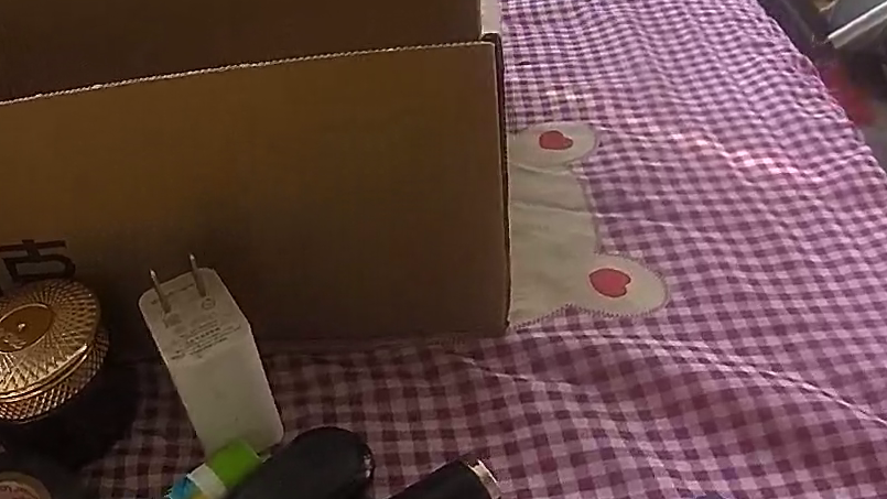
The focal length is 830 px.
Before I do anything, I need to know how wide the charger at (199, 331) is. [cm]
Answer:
2.5cm
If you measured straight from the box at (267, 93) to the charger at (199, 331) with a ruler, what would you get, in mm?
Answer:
69mm
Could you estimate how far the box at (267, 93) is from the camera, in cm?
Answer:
21.7cm
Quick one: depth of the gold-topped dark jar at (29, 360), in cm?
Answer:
22.9cm
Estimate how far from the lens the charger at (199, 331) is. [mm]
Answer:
228mm
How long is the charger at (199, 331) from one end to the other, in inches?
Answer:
2.2in
